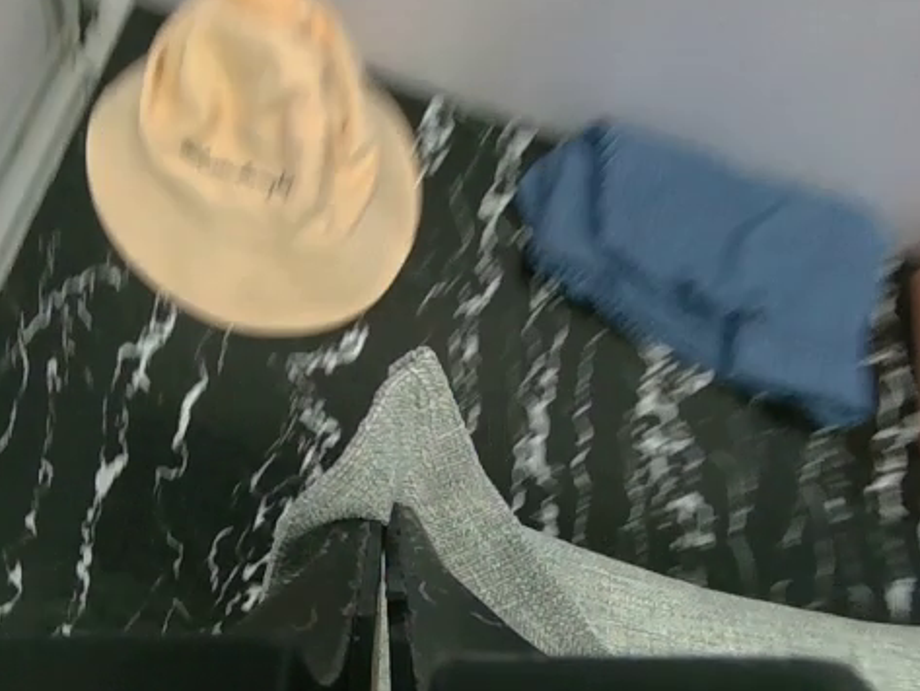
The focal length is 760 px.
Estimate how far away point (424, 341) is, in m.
0.578
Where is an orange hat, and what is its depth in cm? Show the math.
Pixel: (251, 143)
Opposite edges: (160, 28), (348, 321)
Size in the image = √((348 - 160)² + (321 - 28)²) = 348 px
Physical size ≈ 23.5 cm
Distance = focal length · physical size / size in the image = 760 · 23.5 / 348 = 51.3 cm
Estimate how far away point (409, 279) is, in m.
0.593
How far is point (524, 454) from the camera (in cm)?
56.4
